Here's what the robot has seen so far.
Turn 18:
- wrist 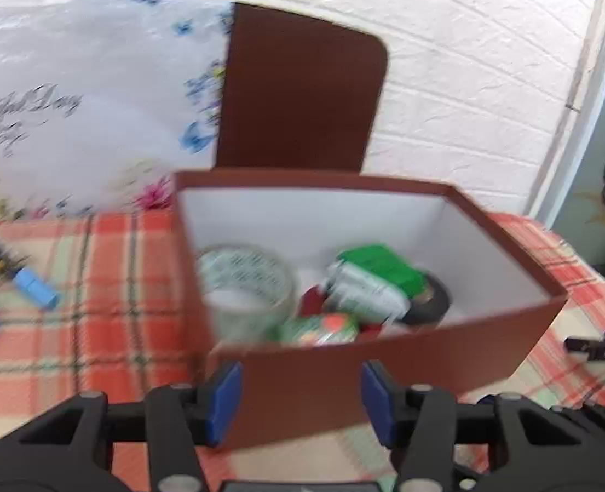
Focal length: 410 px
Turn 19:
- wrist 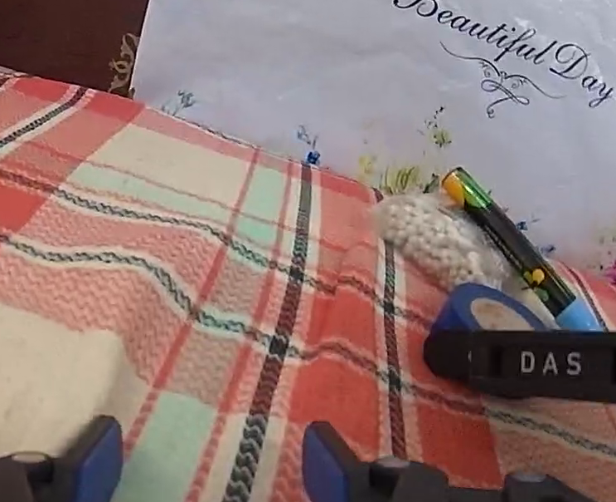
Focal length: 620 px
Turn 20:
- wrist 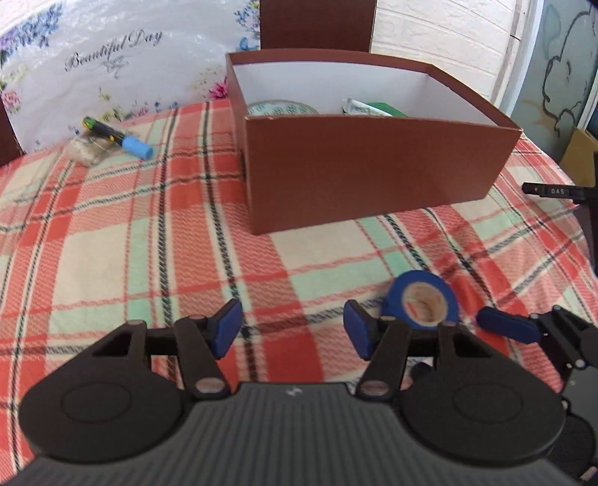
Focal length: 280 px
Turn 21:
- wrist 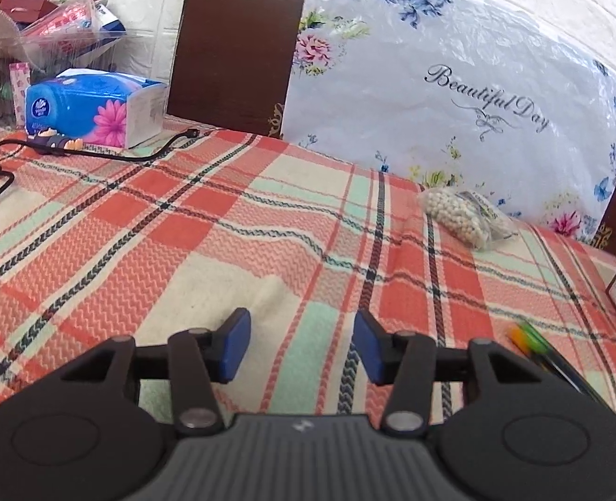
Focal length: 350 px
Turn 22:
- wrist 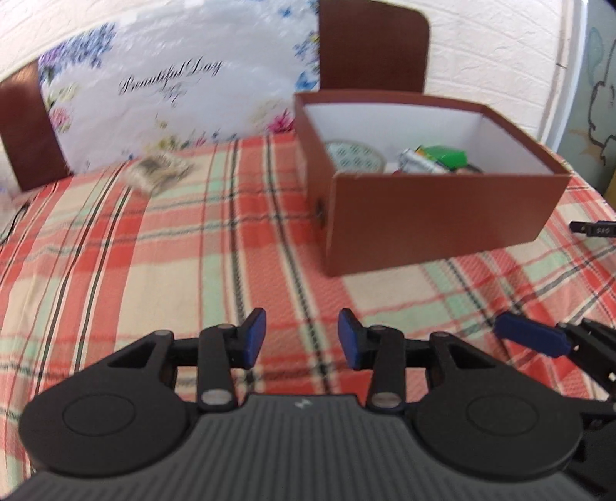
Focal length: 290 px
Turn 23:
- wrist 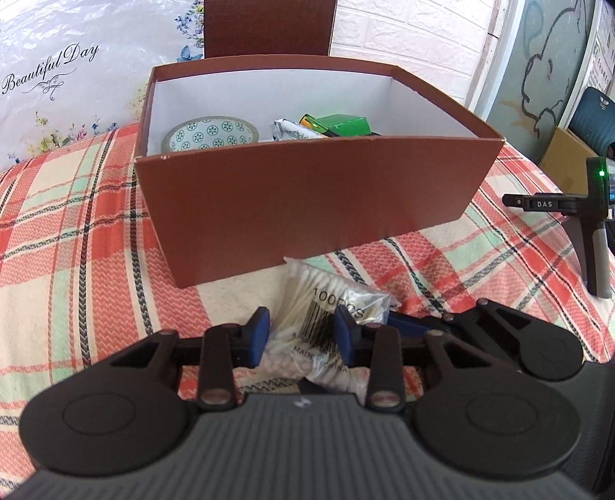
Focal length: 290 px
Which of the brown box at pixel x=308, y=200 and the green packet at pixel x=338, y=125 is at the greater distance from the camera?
the green packet
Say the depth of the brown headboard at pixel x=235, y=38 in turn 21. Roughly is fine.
approx. 363 mm
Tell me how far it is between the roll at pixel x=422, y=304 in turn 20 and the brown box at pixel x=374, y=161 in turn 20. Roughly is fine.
approx. 111 mm
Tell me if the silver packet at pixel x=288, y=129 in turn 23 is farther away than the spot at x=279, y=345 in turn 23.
yes
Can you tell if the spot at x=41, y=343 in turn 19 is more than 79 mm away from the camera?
yes
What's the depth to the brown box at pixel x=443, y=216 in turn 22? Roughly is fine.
approx. 206 mm
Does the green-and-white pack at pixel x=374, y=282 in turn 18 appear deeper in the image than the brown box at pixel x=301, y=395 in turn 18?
yes
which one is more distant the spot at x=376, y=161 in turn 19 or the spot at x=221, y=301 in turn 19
the spot at x=376, y=161 in turn 19
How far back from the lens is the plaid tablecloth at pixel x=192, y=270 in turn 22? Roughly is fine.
approx. 246 mm
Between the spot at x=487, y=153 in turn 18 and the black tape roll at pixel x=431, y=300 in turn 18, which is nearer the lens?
the black tape roll at pixel x=431, y=300 in turn 18
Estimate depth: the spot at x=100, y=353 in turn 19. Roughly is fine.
approx. 166 mm
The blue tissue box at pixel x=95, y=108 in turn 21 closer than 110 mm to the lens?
no
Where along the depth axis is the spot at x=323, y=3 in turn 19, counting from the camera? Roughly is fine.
approx. 378 mm
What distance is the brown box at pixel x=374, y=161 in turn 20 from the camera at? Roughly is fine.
approx. 189 mm
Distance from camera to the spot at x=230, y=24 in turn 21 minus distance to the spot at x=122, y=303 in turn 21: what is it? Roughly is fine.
approx. 207 mm
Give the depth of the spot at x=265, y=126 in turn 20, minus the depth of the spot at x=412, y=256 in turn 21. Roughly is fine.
-90 mm
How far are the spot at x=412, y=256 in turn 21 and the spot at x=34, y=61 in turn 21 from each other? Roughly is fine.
approx. 445 mm
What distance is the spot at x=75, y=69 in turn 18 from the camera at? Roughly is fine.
approx. 337 mm
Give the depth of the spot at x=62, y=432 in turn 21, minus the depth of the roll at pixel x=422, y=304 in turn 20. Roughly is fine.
-139 mm
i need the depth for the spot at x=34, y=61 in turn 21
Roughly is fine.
approx. 263 mm
